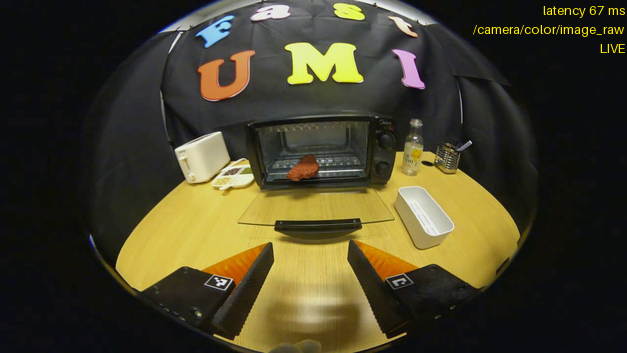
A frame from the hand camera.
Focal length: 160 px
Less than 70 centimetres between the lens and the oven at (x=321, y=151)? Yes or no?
yes
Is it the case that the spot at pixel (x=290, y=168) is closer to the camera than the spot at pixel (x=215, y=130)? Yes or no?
yes
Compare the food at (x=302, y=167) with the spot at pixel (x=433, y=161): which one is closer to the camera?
food at (x=302, y=167)
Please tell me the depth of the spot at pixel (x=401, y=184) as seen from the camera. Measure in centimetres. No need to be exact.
38
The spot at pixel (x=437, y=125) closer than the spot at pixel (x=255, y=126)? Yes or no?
no
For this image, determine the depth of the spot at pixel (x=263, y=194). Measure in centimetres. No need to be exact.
39
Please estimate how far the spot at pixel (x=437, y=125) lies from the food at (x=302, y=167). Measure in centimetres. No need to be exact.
81
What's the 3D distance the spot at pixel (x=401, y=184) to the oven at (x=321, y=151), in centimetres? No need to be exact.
29
